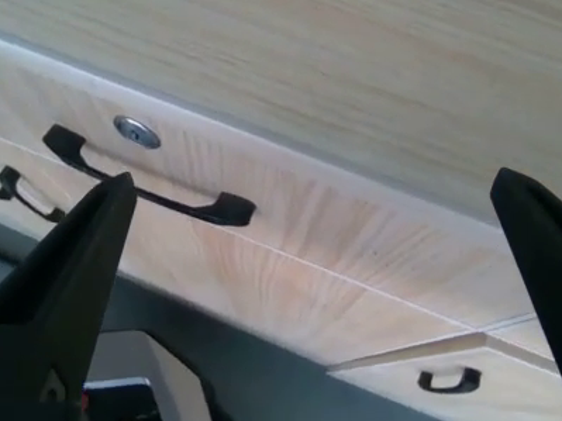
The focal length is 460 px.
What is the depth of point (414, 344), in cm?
42.9
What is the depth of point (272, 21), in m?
0.206
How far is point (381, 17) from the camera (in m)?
0.212
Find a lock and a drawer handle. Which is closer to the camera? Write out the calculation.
Lock: at (135, 131), depth ≈ 21.4 cm
Drawer handle: at (230, 210), depth ≈ 24.6 cm
Compare the depths: 21.4 < 24.6
Closer to the camera: lock
